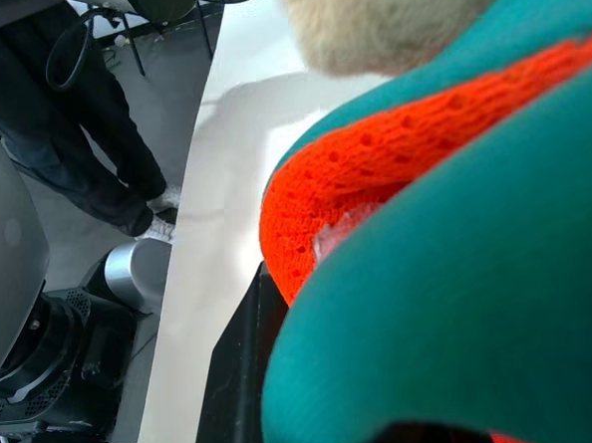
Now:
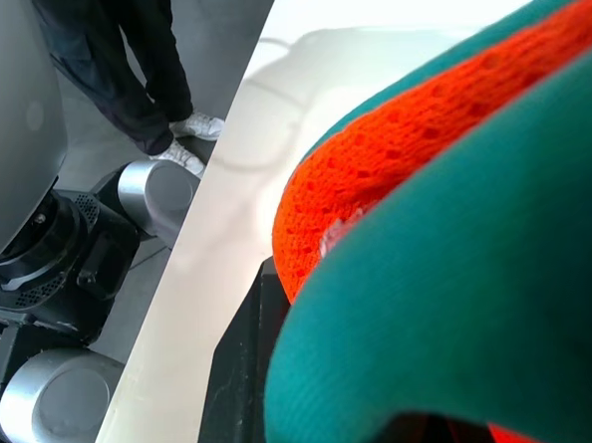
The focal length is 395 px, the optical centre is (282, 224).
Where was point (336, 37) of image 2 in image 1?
[267, 80]
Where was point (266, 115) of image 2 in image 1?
[220, 166]
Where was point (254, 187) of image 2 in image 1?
[223, 234]
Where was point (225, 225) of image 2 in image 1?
[204, 277]
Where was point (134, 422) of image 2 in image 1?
out of view
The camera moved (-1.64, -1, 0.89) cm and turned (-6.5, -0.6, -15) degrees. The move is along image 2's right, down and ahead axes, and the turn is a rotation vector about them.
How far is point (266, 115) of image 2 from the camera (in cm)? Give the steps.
Same point in image 1: (220, 166)
Lens distortion: small
Without the rotation = (220, 166) rotated by (6.5, 0.6, 15) degrees = (246, 106)
Parallax in x = 246 − 266 = -20 px
Pixels from centre = 246 − 282 = -36 px
Depth = (focal length × move right − pixels from centre × move ahead) / parallax = (395 × (-1.64) − (-36) × 0.89) / (-20) = (-647.8 − (-32.04)) / (-20) = -615.76 / (-20) = 30.8 cm
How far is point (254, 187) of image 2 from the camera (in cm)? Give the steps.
Same point in image 1: (223, 234)
Lens distortion: small
Without the rotation = (223, 234) rotated by (6.5, 0.6, 15) degrees = (232, 174)
Parallax in x = 232 − 254 = -22 px
Pixels from centre = 232 − 282 = -50 px
Depth = (focal length × move right − pixels from centre × move ahead) / parallax = (395 × (-1.64) − (-50) × 0.89) / (-22) = (-647.8 − (-44.5)) / (-22) = -603.3 / (-22) = 27.4 cm
